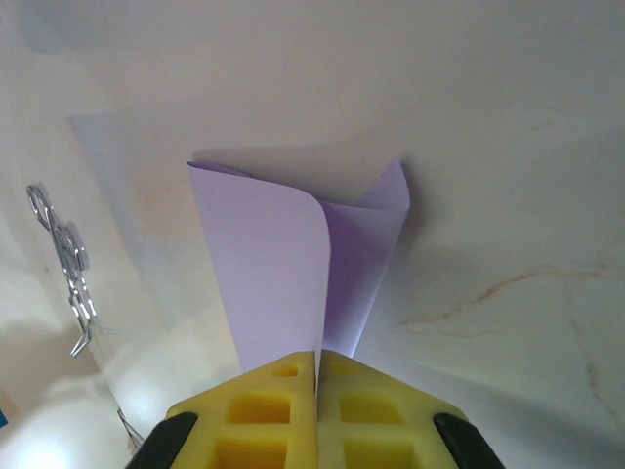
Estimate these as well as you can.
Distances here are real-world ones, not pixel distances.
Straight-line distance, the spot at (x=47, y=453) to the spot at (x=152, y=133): 26in.
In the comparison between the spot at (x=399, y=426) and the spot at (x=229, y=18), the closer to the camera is the spot at (x=399, y=426).
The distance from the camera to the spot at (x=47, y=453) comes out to 23in.
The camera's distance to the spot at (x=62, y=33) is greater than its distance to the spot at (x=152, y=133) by 1in.
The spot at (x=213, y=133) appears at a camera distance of 4in.
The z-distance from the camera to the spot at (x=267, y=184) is 4in.
